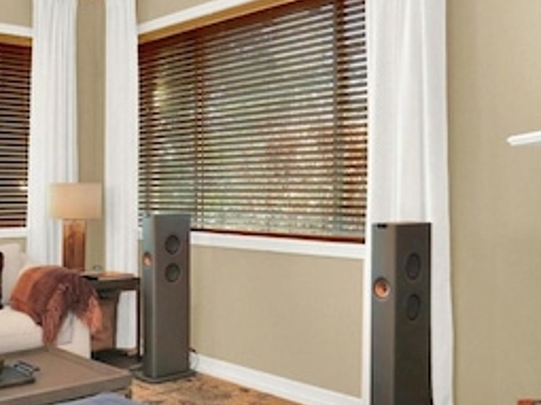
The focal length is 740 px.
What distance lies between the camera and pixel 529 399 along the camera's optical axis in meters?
3.35

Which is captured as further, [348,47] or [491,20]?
[348,47]

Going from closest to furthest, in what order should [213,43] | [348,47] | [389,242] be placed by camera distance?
[389,242] → [348,47] → [213,43]

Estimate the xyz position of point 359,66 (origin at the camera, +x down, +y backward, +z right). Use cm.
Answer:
(-74, -411, 47)

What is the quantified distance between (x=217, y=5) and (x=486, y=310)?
2.51m

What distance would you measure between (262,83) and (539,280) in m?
2.02

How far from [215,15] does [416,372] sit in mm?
2612

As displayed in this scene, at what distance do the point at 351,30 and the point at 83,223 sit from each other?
7.57 feet

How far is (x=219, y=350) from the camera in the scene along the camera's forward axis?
4.87 meters

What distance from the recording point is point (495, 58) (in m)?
3.52

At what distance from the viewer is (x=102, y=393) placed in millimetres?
3012

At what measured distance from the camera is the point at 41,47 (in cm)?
534

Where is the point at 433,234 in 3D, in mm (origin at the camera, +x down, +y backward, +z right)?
(148, -3597, 748)

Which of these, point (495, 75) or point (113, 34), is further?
point (113, 34)

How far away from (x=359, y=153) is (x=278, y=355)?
4.32 feet

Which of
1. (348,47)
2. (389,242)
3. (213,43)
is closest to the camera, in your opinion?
(389,242)

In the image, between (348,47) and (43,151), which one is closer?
(348,47)

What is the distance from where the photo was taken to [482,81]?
3.57 m

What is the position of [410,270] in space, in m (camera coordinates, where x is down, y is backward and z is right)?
(0.30, -3.43, 0.61)

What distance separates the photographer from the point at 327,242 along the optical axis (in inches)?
168

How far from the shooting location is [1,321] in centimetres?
414

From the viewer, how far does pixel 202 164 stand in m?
5.04

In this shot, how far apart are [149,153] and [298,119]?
1.49 m
